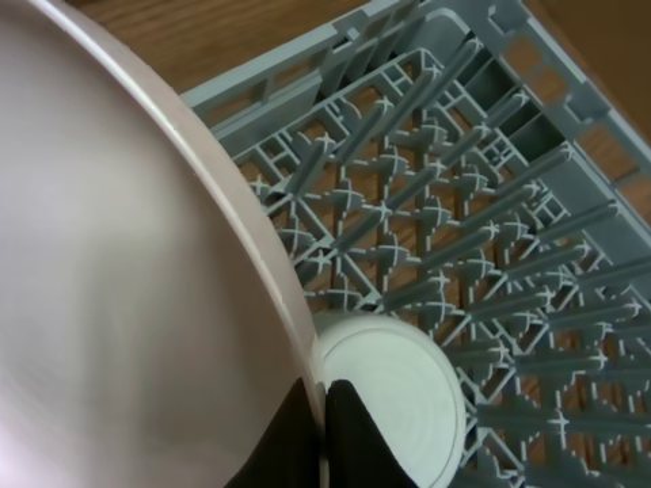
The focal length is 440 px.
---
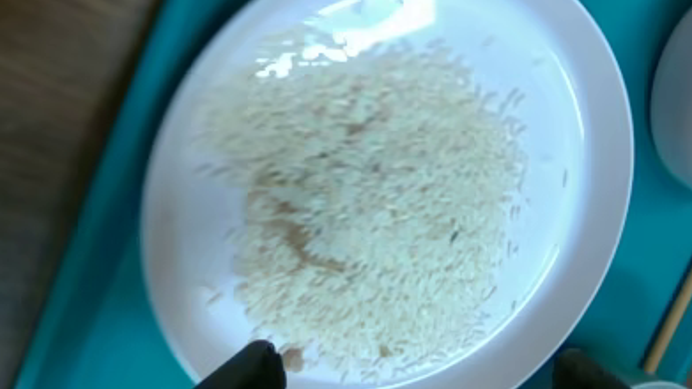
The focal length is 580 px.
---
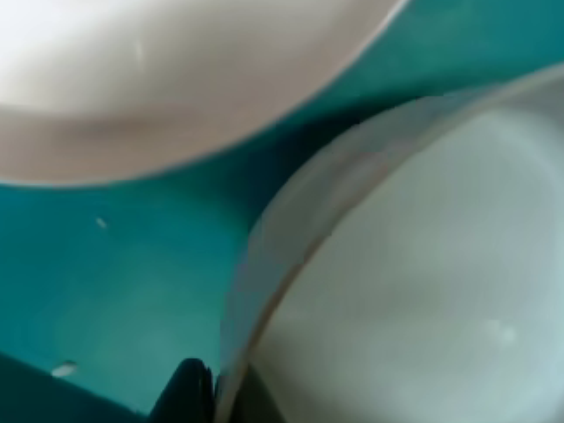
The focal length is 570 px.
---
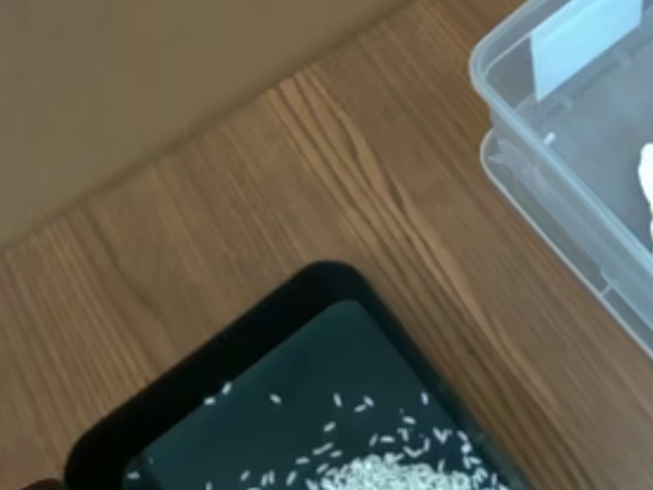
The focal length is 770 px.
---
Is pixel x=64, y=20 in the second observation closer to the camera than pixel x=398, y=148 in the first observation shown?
Yep.
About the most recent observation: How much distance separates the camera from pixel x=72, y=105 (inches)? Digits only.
18.2
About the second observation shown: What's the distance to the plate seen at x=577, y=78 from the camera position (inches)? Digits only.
8.5
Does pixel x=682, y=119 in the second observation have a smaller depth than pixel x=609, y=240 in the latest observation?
Yep.
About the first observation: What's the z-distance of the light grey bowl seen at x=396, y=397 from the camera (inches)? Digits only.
8.5
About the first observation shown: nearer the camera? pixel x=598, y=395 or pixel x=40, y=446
pixel x=40, y=446
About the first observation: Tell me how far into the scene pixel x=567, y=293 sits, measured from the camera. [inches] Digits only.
14.9
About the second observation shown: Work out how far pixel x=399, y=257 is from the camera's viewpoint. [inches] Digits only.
8.8
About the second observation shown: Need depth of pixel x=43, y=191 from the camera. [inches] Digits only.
7.1
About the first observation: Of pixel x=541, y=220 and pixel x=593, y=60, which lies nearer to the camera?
pixel x=541, y=220
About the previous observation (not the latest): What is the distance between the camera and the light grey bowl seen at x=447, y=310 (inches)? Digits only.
5.5
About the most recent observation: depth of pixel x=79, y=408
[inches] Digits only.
18.7
